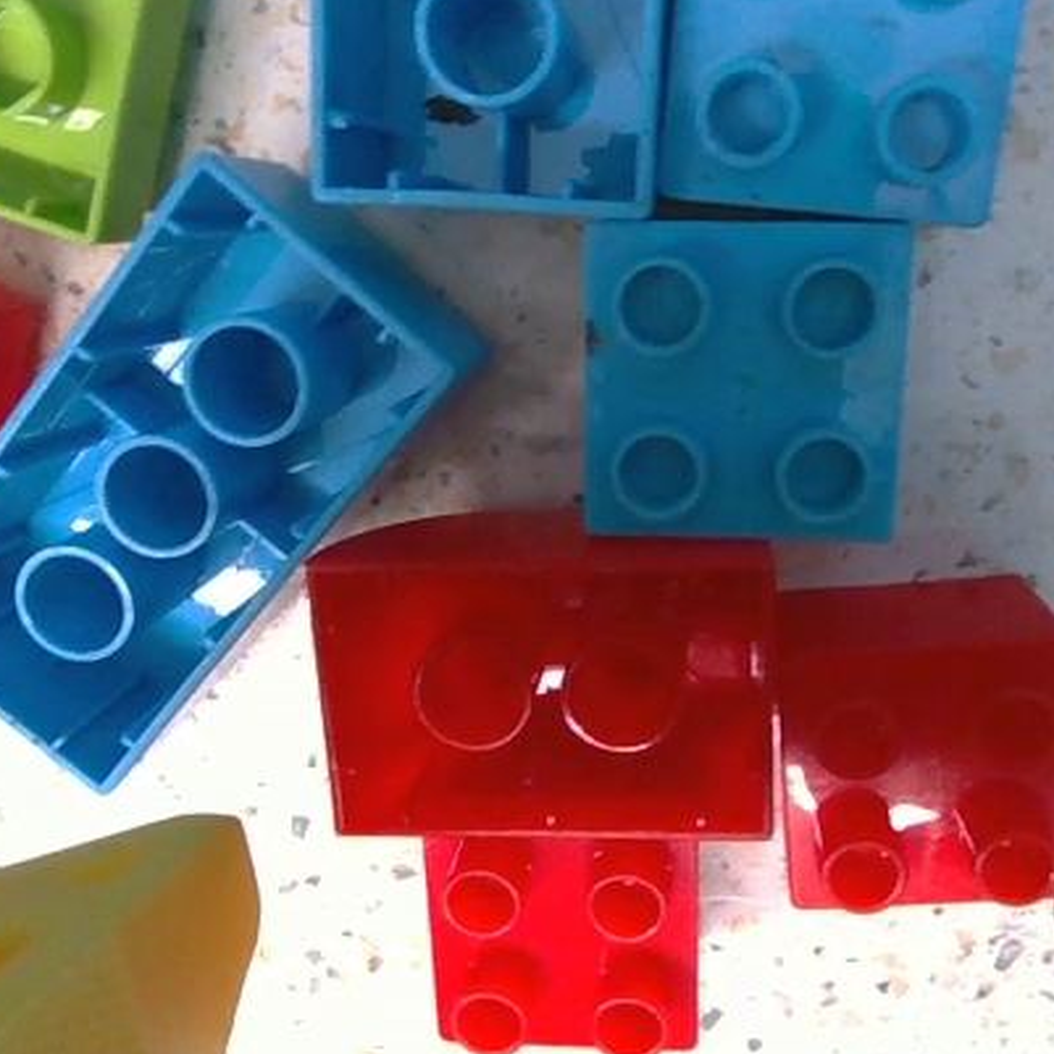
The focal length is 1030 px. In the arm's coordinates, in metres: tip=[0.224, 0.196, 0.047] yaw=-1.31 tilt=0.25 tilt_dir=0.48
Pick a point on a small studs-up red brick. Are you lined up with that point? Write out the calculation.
Small studs-up red brick: pixel (566, 947)
Where the gripper would land: (663, 772)
Error right in the picture ≈ -0.011 m
Error up in the picture ≈ -0.023 m
Picture right, in the arm's axes = (cos(yaw), sin(yaw)) = (cos(-1.31), sin(-1.31)) = (0.258, -0.966)
Picture up, in the arm's axes = (-sin(yaw), cos(yaw)) = (0.966, 0.258)
Move = error right × picture right + error up × picture up = -0.011 × (0.258, -0.966) + (-0.023) × (0.966, 0.258) = (-0.025, 0.005) m
New position = tip + move = (0.224, 0.196) + (-0.025, 0.005) = (0.199, 0.201) m
Distance to move = √((-0.025)² + 0.005²) = 0.025 m
Lined up (within 0.02 m)? 0.025 ≥ 0.02, so no
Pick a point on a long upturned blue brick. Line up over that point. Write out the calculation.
Long upturned blue brick: pixel (164, 461)
Where the gripper would land: (663, 772)
Error right in the picture ≈ -0.054 m
Error up in the picture ≈ 0.033 m
Picture right, in the arm's axes = (cos(yaw), sin(yaw)) = (cos(-1.31), sin(-1.31)) = (0.258, -0.966)
Picture up, in the arm's axes = (-sin(yaw), cos(yaw)) = (0.966, 0.258)
Move = error right × picture right + error up × picture up = -0.054 × (0.258, -0.966) + 0.033 × (0.966, 0.258) = (0.018, 0.061) m
New position = tip + move = (0.224, 0.196) + (0.018, 0.061) = (0.242, 0.257) m
Distance to move = √(0.018² + 0.061²) = 0.064 m
Lined up before moving (within 0.02 m)? 0.064 ≥ 0.02, so no
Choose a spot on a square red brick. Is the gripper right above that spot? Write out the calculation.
Square red brick: pixel (929, 734)
Where the gripper would land: (663, 772)
Error right in the picture ≈ 0.028 m
Error up in the picture ≈ 0.005 m
Picture right, in the arm's axes = (cos(yaw), sin(yaw)) = (cos(-1.31), sin(-1.31)) = (0.258, -0.966)
Picture up, in the arm's axes = (-sin(yaw), cos(yaw)) = (0.966, 0.258)
Move = error right × picture right + error up × picture up = 0.028 × (0.258, -0.966) + 0.005 × (0.966, 0.258) = (0.012, -0.026) m
New position = tip + move = (0.224, 0.196) + (0.012, -0.026) = (0.236, 0.170) m
Distance to move = √(0.012² + (-0.026)²) = 0.029 m
Lined up (within 0.02 m)? 0.029 ≥ 0.02, so no
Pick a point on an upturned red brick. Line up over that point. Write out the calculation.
Upturned red brick: pixel (545, 671)
Where the gripper would land: (663, 772)
Error right in the picture ≈ -0.012 m
Error up in the picture ≈ 0.012 m
Picture right, in the arm's axes = (cos(yaw), sin(yaw)) = (cos(-1.31), sin(-1.31)) = (0.258, -0.966)
Picture up, in the arm's axes = (-sin(yaw), cos(yaw)) = (0.966, 0.258)
Move = error right × picture right + error up × picture up = -0.012 × (0.258, -0.966) + 0.012 × (0.966, 0.258) = (0.008, 0.015) m
New position = tip + move = (0.224, 0.196) + (0.008, 0.015) = (0.232, 0.211) m
Distance to move = √(0.008² + 0.015²) = 0.017 m
Lined up before moving (within 0.02 m)? 0.017 < 0.02, so yes
